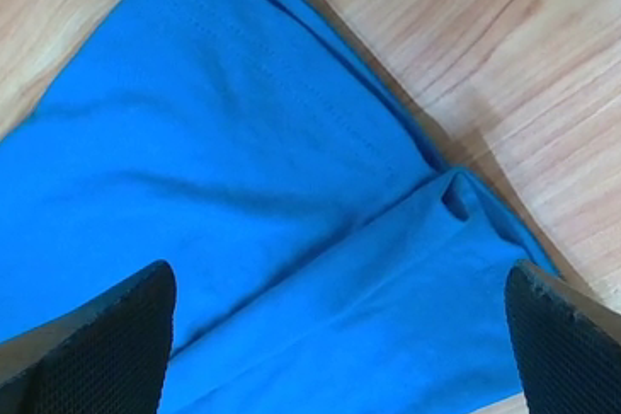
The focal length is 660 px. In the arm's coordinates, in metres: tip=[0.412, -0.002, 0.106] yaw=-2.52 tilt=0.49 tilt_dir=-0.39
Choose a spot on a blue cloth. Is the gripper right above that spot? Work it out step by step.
Blue cloth: pixel (215, 138)
Where the gripper would land: (408, 150)
Error right in the picture ≈ -0.070 m
Error up in the picture ≈ -0.004 m
Picture right, in the arm's axes = (cos(yaw), sin(yaw)) = (cos(-2.52), sin(-2.52)) = (-0.813, -0.582)
Picture up, in the arm's axes = (-sin(yaw), cos(yaw)) = (0.582, -0.813)
Move = error right · picture right + error up · picture up = -0.070 · (-0.813, -0.582) + (-0.004) · (0.582, -0.813) = (0.055, 0.044) m
Goal = tip + move = (0.412, -0.002) + (0.055, 0.044) = (0.467, 0.042) m
Length of the move = √(0.055² + 0.044²) = 0.070 m
Lined up (within 0.02 m)? 0.070 ≥ 0.02, so no
